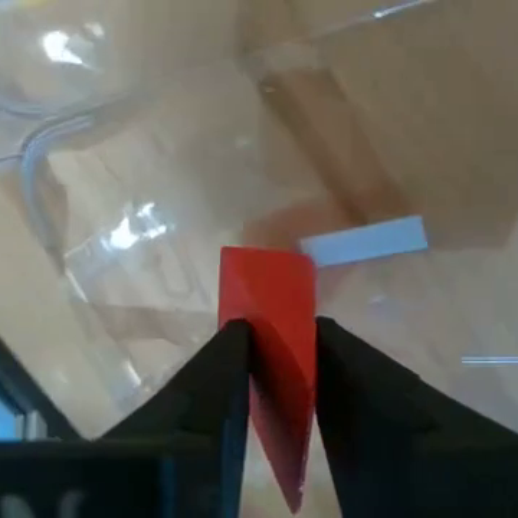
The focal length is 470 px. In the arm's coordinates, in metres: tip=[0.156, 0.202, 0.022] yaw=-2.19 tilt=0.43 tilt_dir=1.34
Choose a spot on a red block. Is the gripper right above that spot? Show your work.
Red block: pixel (269, 324)
Spot straight below the gripper: (316, 279)
Gap right in the picture ≈ 0.001 m
Gap up in the picture ≈ 0.013 m, ignoring height (the point only appears below the landing spot because of the viewpoint)
Picture right, in the arm's axes = (cos(yaw), sin(yaw)) = (cos(-2.19), sin(-2.19)) = (-0.580, -0.814)
Picture up, in the arm's axes = (-sin(yaw), cos(yaw)) = (0.814, -0.580)
Move = gap right × picture right + gap up × picture up = 0.001 × (-0.580, -0.814) + 0.013 × (0.814, -0.580) = (0.010, -0.008) m
Target = tip + move = (0.156, 0.202) + (0.010, -0.008) = (0.166, 0.194) m
Distance to move = √(0.010² + (-0.008)²) = 0.013 m
Lined up (within 0.02 m)? 0.013 < 0.02, so yes
